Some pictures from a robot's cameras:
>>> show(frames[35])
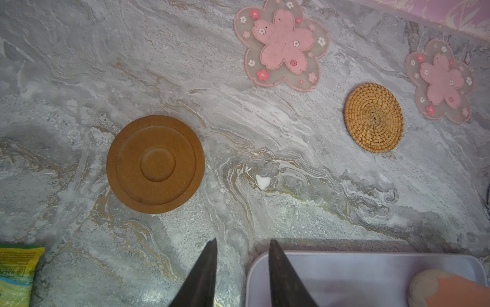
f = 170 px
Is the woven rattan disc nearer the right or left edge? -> right
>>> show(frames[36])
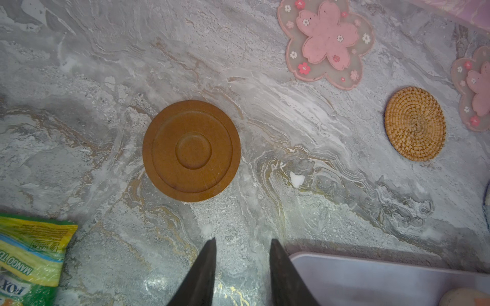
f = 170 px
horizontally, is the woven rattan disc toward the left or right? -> right
